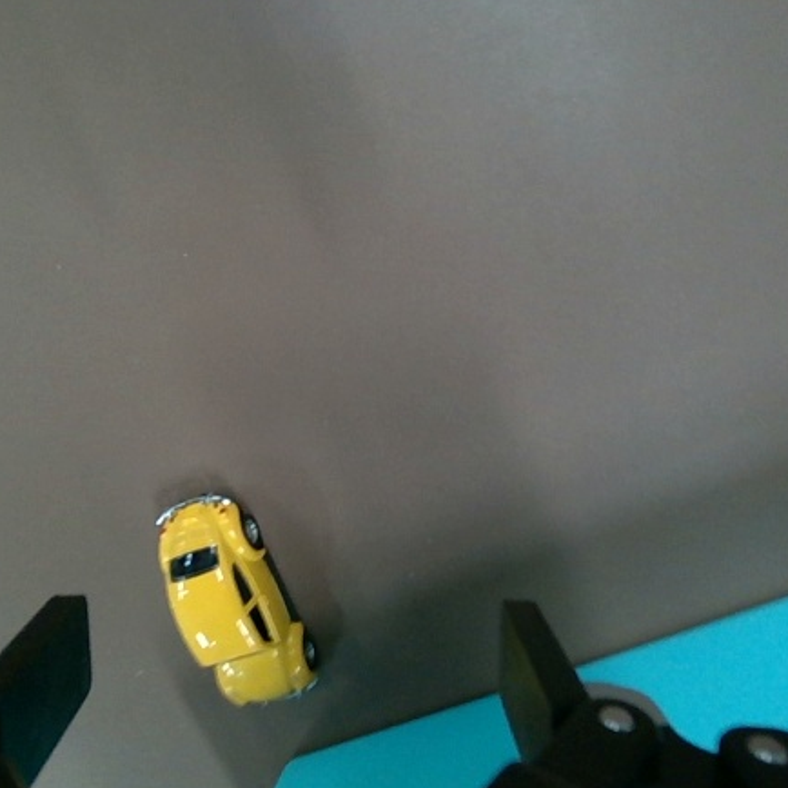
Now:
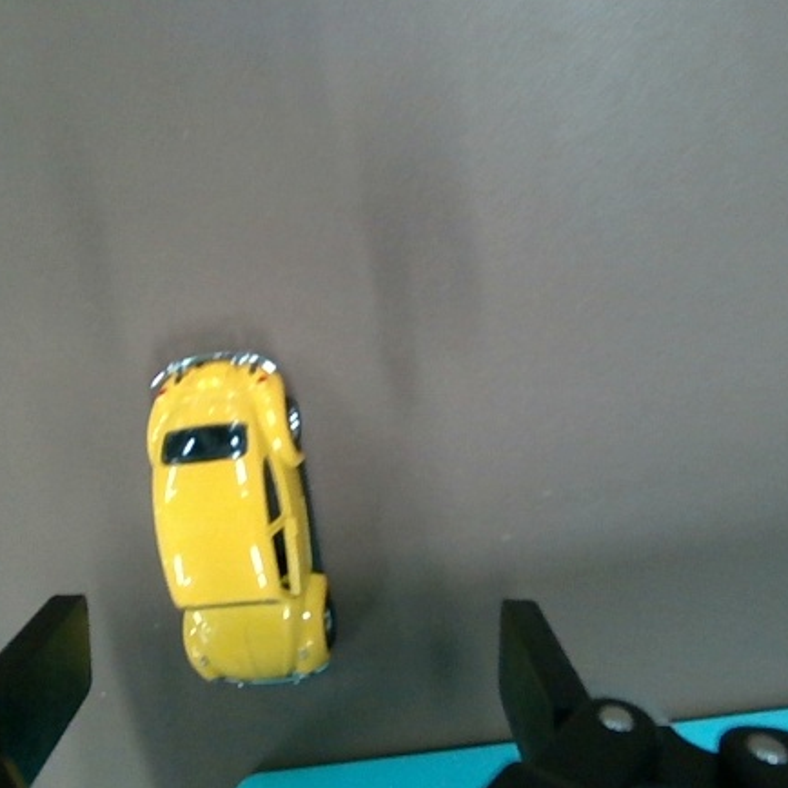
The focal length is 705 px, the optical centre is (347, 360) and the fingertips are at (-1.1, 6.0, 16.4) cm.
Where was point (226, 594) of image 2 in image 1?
[231, 653]
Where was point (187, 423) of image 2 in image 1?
[182, 551]
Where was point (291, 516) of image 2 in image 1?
[261, 594]
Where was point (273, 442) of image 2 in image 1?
[237, 550]
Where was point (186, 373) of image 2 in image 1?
[176, 514]
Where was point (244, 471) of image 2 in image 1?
[221, 574]
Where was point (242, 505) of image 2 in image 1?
[225, 596]
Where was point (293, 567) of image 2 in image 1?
[270, 626]
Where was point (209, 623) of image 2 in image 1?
[233, 670]
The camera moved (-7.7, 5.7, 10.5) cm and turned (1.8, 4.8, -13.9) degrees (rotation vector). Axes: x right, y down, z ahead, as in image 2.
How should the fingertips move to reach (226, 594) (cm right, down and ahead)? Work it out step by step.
Same point in image 1: (231, 653)
Lens distortion: small
Corrected for the turn = (231, 653) rotated by (-1.8, -4.8, 13.9) degrees = (95, 641)
Parallax in x = 95 - 226 = -131 px
Pixels from centre = 95 - 347 = -252 px
Depth = (focal length × move right - pixels from centre × move ahead) / parallax = (705 × (-7.7) - (-252) × 10.5) / (-131) = (-5428.5 - (-2646)) / (-131) = -2782.5 / (-131) = 21.2 cm
Right of the camera = (x - centre x) × depth / focal length = (226 - 347) × 21.2 / 705 = -3.6 cm
Down from the camera = (y - centre y) × depth / focal length = (594 - 360) × 21.2 / 705 = 7.0 cm
Offset = (right, down, depth) - fingertips = (-3.6, 7.0, 21.2) - (-1.1, 6.0, 16.4) = (-2.5, 1.0, 4.8) cm
Between the fingers? no
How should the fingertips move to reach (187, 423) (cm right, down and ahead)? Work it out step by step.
Same point in image 1: (182, 551)
Lens distortion: small
Corrected for the turn = (182, 551) rotated by (-1.8, -4.8, 13.9) degrees = (71, 526)
Parallax in x = 71 - 187 = -116 px
Pixels from centre = 71 - 347 = -276 px
Depth = (focal length × move right - pixels from centre × move ahead) / parallax = (705 × (-7.7) - (-276) × 10.5) / (-116) = (-5428.5 - (-2898)) / (-116) = -2530.5 / (-116) = 21.8 cm
Right of the camera = (x - centre x) × depth / focal length = (187 - 347) × 21.8 / 705 = -4.9 cm
Down from the camera = (y - centre y) × depth / focal length = (423 - 360) × 21.8 / 705 = 1.9 cm
Offset = (right, down, depth) - fingertips = (-4.9, 1.9, 21.8) - (-1.1, 6.0, 16.4) = (-3.8, -4.1, 5.4) cm
Between the fingers? no
